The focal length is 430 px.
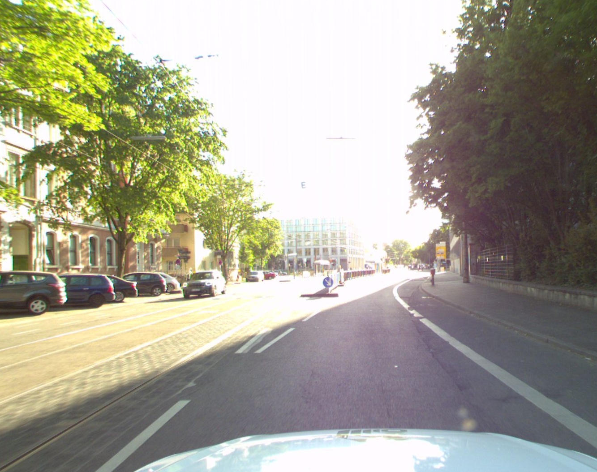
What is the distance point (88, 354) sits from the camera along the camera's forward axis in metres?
8.85

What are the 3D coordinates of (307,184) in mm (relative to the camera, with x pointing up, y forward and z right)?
(2500, 21932, 661)

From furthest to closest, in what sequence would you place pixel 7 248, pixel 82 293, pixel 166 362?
pixel 7 248 → pixel 82 293 → pixel 166 362

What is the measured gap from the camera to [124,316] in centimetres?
1700

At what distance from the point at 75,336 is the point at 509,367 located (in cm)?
1021

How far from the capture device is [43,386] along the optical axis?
20.7 ft

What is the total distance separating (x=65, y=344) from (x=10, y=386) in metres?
3.99

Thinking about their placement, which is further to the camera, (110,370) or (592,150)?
(592,150)

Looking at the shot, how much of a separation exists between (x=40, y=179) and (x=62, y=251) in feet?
15.0

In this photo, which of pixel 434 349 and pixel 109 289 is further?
pixel 109 289

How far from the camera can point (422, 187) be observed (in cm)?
2054

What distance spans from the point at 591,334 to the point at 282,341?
6.45 metres

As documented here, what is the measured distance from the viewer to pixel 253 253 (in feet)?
244

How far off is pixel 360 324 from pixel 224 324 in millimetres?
3786

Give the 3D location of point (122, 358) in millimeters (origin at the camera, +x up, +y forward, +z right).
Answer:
(-2174, 8172, -3019)

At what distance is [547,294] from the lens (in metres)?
15.0

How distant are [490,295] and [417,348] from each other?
12.2 meters

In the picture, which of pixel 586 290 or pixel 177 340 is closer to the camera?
pixel 177 340

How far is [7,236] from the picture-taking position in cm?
2609

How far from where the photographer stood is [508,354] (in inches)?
278

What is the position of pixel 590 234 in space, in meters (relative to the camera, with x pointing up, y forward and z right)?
(0.07, 14.07, 10.46)

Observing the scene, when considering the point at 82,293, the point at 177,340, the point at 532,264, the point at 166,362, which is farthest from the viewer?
the point at 82,293

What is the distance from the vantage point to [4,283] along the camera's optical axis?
18.6 m
